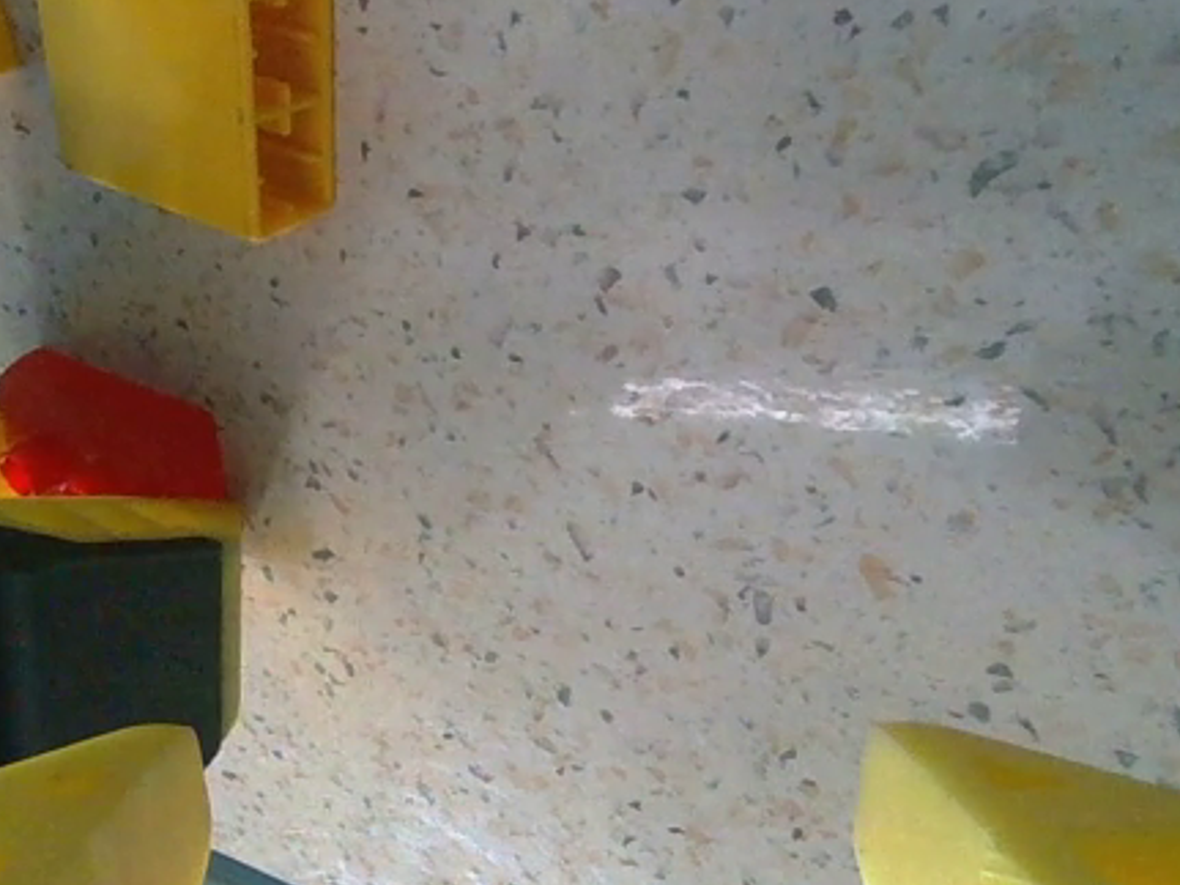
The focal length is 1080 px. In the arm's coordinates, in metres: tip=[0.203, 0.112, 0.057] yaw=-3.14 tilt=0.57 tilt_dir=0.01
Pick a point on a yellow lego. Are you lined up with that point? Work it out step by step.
Yellow lego: pixel (195, 80)
Where the gripper would land: (748, 504)
Error right in the image ≈ -0.068 m
Error up in the image ≈ 0.047 m
Image right, in the arm's axes = (cos(yaw), sin(yaw)) = (cos(-3.14), sin(-3.14)) = (-1.000, -0.002)
Image up, in the arm's axes = (-sin(yaw), cos(yaw)) = (0.002, -1.000)
Move = error right × image right + error up × image up = -0.068 × (-1.000, -0.002) + 0.047 × (0.002, -1.000) = (0.068, -0.047) m
Goal = tip + move = (0.203, 0.112) + (0.068, -0.047) = (0.271, 0.065) m
Distance to move = √(0.068² + (-0.047)²) = 0.083 m
Lined up (within 0.02 m)? 0.083 ≥ 0.02, so no
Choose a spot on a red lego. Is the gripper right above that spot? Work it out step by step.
Red lego: pixel (113, 428)
Where the gripper would land: (748, 504)
Error right in the image ≈ -0.107 m
Error up in the image ≈ -0.015 m (measured parallel to the ground, though from here the point appears above the landing spot)
Image right, in the arm's axes = (cos(yaw), sin(yaw)) = (cos(-3.14), sin(-3.14)) = (-1.000, -0.002)
Image up, in the arm's axes = (-sin(yaw), cos(yaw)) = (0.002, -1.000)
Move = error right × image right + error up × image up = -0.107 × (-1.000, -0.002) + (-0.015) × (0.002, -1.000) = (0.107, 0.015) m
Goal = tip + move = (0.203, 0.112) + (0.107, 0.015) = (0.310, 0.127) m
Distance to move = √(0.107² + 0.015²) = 0.108 m
Lined up (within 0.02 m)? 0.108 ≥ 0.02, so no
